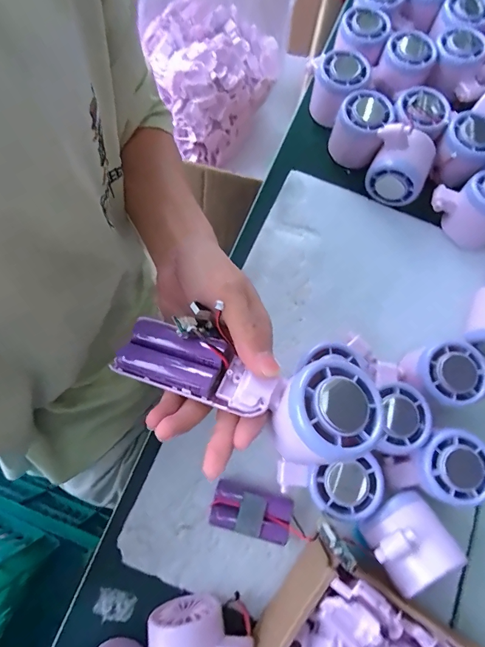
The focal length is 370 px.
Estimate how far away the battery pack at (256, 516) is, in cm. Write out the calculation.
Edges: (213, 499), (290, 523)
Physical size ≈ 6.7 cm
Apparent size = sqrt((290 - 213)^2 + (523 - 499)^2) = 81 px
Distance from the camera = focal length * physical size / apparent size = 370 * 6.7 / 81 = 30.6 cm
